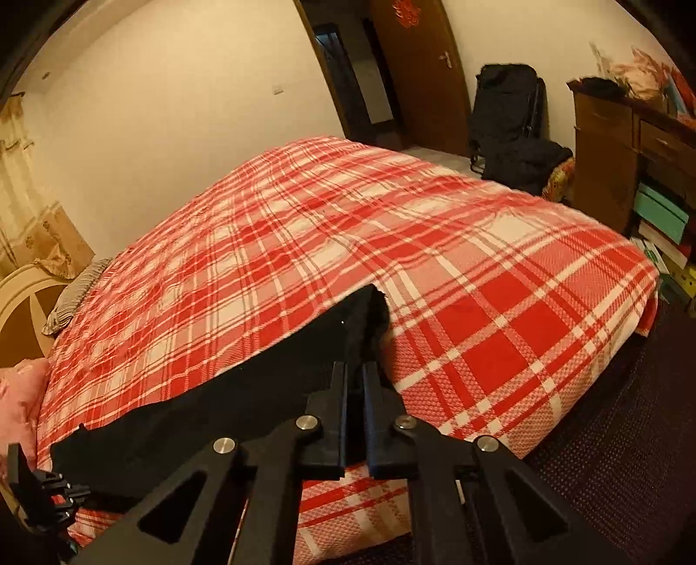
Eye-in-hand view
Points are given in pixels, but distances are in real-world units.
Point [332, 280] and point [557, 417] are 257 mm apart.
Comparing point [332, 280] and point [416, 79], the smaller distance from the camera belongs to point [332, 280].
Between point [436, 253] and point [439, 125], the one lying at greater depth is point [439, 125].
